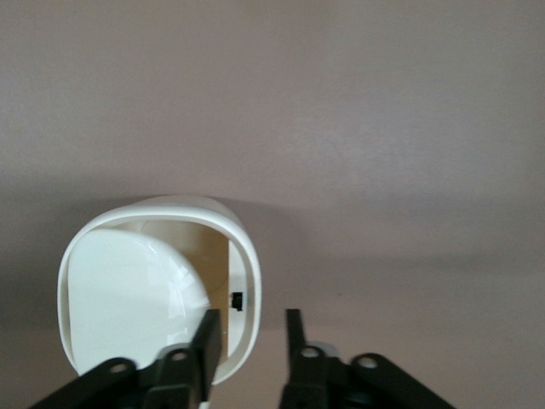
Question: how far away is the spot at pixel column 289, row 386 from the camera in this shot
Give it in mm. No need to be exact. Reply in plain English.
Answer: It's about 83 mm away.

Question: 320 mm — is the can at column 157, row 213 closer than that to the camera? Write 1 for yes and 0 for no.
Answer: 1

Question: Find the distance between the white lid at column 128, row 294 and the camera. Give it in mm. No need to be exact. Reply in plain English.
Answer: It's roughly 213 mm from the lens.

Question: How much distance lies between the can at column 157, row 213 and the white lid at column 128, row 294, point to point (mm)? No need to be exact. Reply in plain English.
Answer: That's roughly 56 mm.

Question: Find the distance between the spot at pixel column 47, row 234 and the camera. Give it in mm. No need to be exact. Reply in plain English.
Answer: Close to 328 mm.

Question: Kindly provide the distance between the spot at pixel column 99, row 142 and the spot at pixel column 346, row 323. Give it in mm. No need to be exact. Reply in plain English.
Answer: Roughly 334 mm.

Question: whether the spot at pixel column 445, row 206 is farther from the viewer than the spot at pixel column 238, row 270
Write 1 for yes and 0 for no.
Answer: 1

